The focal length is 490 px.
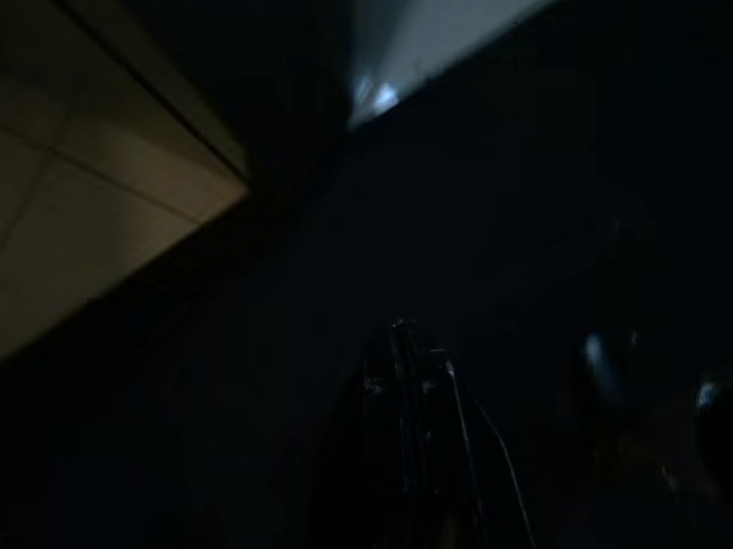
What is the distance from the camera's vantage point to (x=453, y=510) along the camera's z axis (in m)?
0.07

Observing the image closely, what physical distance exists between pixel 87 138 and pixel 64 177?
0.292 ft

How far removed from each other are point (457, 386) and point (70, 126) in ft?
2.54

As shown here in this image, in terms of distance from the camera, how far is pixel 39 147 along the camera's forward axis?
69.8 cm

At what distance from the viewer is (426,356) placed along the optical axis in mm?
91

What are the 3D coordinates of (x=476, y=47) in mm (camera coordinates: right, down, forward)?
(142, -292, 633)

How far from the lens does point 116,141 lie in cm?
67.9

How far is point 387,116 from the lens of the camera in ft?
2.10

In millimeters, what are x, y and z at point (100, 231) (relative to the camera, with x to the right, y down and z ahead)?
(-396, -64, 728)

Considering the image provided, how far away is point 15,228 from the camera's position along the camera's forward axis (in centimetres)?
73.0

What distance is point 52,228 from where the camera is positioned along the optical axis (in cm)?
73.5

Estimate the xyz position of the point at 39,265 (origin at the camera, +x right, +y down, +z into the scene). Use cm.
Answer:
(-49.6, -1.3, 73.8)

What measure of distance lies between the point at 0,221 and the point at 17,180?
0.07 m

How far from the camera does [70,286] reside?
2.396ft

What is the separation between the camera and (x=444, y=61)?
2.087 ft
